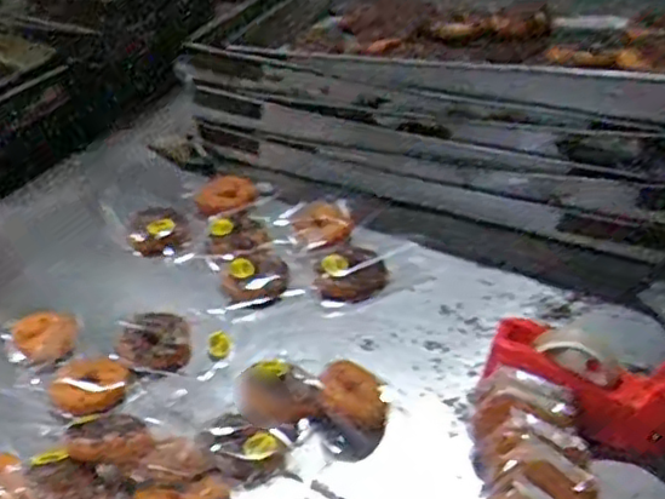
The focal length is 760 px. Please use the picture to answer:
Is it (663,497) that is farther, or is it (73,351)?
(73,351)

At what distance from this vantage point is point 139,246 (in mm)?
1156

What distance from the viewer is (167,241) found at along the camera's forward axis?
3.695 ft

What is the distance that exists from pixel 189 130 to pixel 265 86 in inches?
6.78

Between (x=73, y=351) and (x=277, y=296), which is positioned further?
(x=277, y=296)

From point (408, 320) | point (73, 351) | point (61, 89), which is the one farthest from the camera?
point (61, 89)

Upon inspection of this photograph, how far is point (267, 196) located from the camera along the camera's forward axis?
125.8 cm

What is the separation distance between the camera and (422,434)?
0.874 meters

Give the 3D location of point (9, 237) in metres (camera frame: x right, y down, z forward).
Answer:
(-0.557, -0.023, 1.255)

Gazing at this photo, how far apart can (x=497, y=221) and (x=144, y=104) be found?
621mm

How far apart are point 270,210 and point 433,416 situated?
50.4 cm

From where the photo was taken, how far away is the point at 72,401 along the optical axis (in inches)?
34.74

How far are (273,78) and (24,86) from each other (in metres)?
0.524

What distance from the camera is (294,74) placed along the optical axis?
3.818ft

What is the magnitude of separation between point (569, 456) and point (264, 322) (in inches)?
16.20

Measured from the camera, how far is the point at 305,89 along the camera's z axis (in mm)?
1166

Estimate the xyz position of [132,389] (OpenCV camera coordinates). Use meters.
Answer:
(-0.245, 0.171, 0.899)

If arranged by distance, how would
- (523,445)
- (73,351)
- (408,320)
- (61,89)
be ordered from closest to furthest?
(523,445)
(73,351)
(408,320)
(61,89)

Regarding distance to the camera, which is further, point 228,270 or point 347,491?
point 228,270

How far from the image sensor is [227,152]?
1.283 metres

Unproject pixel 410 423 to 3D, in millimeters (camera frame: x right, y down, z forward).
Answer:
(87, 200, 879)

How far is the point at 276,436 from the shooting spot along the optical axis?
0.850 m

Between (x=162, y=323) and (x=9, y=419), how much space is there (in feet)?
0.778
